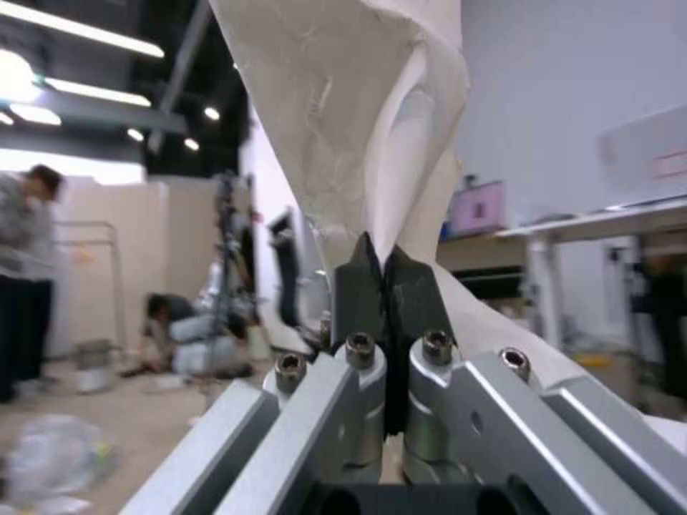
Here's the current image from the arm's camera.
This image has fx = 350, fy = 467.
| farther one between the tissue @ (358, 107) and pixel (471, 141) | Pixel (471, 141) |
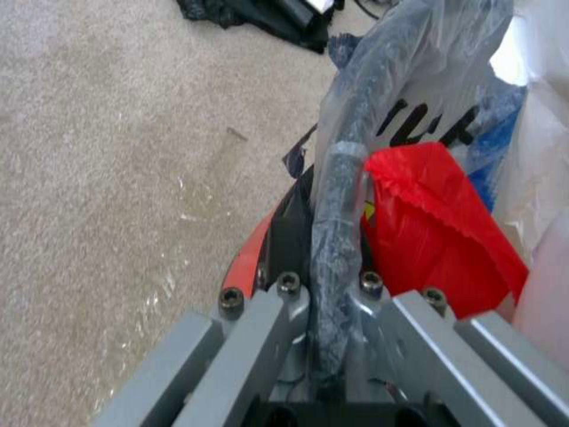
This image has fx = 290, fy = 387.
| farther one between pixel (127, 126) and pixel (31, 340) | Pixel (127, 126) |
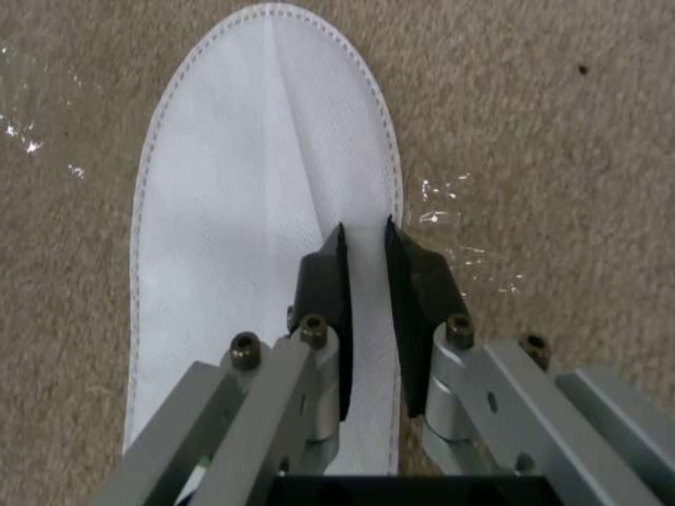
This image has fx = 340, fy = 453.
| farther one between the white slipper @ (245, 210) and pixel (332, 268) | The white slipper @ (245, 210) |
